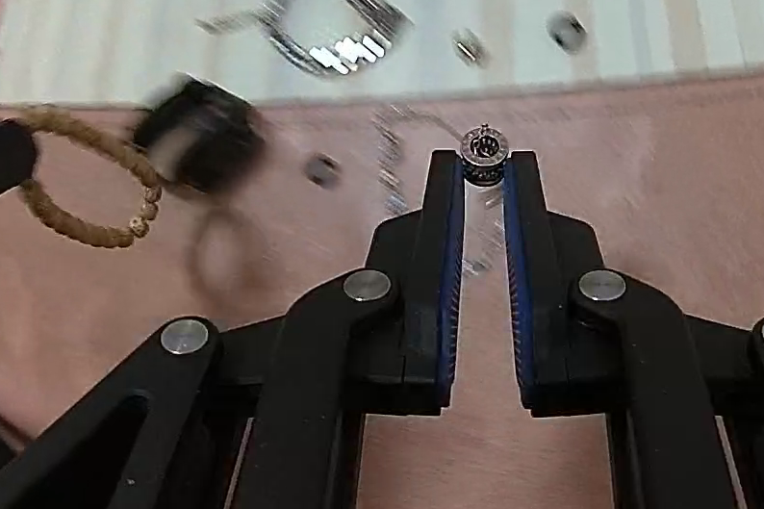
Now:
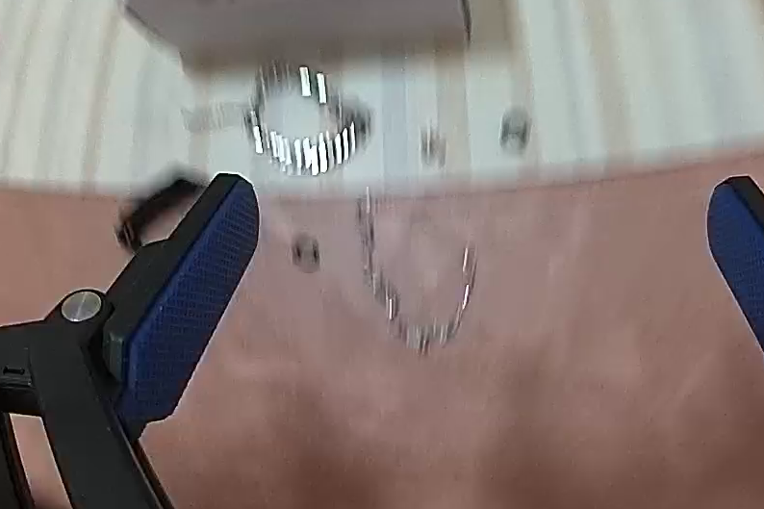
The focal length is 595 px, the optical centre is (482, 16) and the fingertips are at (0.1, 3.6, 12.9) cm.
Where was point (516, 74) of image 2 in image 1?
out of view
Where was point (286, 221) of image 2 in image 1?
[304, 131]
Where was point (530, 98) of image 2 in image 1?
[586, 1]
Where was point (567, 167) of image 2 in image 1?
[628, 77]
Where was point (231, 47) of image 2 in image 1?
out of view
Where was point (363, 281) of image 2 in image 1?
[387, 202]
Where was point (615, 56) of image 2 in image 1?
out of view
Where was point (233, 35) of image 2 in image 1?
out of view
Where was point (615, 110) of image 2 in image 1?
[685, 14]
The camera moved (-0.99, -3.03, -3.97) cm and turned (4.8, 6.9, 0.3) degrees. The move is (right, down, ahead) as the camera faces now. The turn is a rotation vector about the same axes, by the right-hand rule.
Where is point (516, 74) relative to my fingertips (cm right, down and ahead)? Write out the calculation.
Same point in image 1: out of view, so can't triangulate
Depth ≈ 31.2 cm
Right of the camera = (x - centre x) * depth / focal length = (516 - 482) * 31.2 / 595 = 1.8 cm
Down from the camera = (y - centre y) * depth / focal length = (74 - 16) * 31.2 / 595 = 3.0 cm
Offset = (right, down, depth) - fingertips = (1.8, 3.0, 31.2) - (0.1, 3.6, 12.9) = (1.7, -0.6, 18.3) cm
If I closed now, would that point be between the fingertips? no
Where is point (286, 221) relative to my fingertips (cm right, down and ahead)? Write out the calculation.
Same point in image 1: (304, 131)
Lens distortion: too large to triangulate
Depth ≈ 28.1 cm
Right of the camera ≈ -10.1 cm
Down from the camera ≈ 10.5 cm
Offset = (right, down, depth) - fingertips = (-10.1, 10.5, 28.1) - (0.1, 3.6, 12.9) = (-10.2, 6.9, 15.2) cm
If I closed now, would that point be between the fingertips? no
